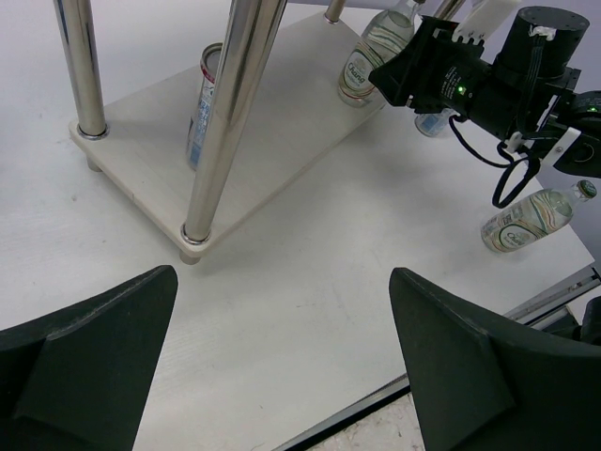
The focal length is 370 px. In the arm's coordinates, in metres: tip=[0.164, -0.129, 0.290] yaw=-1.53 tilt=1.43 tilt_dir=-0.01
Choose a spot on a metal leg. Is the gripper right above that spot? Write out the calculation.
Metal leg: pixel (73, 13)
Going straight down, the gripper lands at: (197, 379)
Offset right in the picture: about -0.147 m
Offset up in the picture: about 0.210 m
Picture right, in the arm's axes = (cos(yaw), sin(yaw)) = (cos(-1.53), sin(-1.53)) = (0.041, -0.999)
Picture up, in the arm's axes = (-sin(yaw), cos(yaw)) = (0.999, 0.041)
Move = offset right * picture right + offset up * picture up = -0.147 * (0.041, -0.999) + 0.210 * (0.999, 0.041) = (0.204, 0.155) m
Target = tip + move = (0.164, -0.129) + (0.204, 0.155) = (0.368, 0.026) m
Distance to move = sqrt(0.204^2 + 0.155^2) = 0.256 m
Lined up (within 0.02 m)? 0.256 >= 0.02, so no
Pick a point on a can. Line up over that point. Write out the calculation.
Can: pixel (209, 61)
Going straight down, the gripper lands at: (197, 379)
Offset right in the picture: about -0.046 m (measured parallel to the ground, though from here the point appears right of the landing spot)
Offset up in the picture: about 0.217 m
Picture right, in the arm's axes = (cos(yaw), sin(yaw)) = (cos(-1.53), sin(-1.53)) = (0.041, -0.999)
Picture up, in the arm's axes = (-sin(yaw), cos(yaw)) = (0.999, 0.041)
Move = offset right * picture right + offset up * picture up = -0.046 * (0.041, -0.999) + 0.217 * (0.999, 0.041) = (0.215, 0.055) m
Target = tip + move = (0.164, -0.129) + (0.215, 0.055) = (0.379, -0.074) m
Distance to move = sqrt(0.215^2 + 0.055^2) = 0.222 m
Lined up before moving (within 0.02 m)? 0.222 >= 0.02, so no
